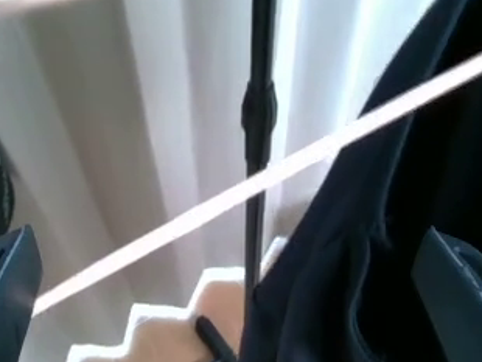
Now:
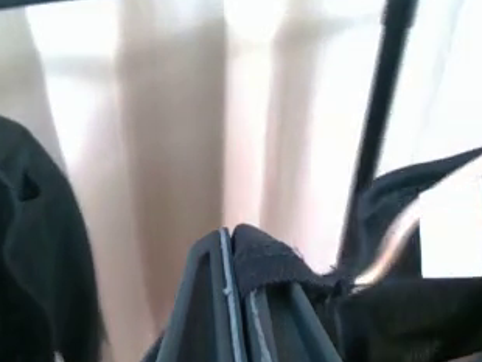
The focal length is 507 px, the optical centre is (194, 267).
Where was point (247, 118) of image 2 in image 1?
out of view
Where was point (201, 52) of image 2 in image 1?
out of view
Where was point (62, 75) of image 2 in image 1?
out of view
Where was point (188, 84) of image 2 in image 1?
out of view
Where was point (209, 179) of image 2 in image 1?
out of view
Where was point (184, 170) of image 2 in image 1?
out of view
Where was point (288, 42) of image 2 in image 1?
out of view
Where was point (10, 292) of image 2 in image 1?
out of view
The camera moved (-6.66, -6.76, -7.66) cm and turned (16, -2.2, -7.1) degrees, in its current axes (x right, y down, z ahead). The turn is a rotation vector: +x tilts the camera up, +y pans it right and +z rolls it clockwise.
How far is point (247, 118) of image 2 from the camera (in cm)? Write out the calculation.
Match in image 1: out of view, so can't triangulate
Depth ~ 66.8 cm
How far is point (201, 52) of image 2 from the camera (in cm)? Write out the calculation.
Match in image 1: out of view, so can't triangulate
Depth ~ 58.5 cm
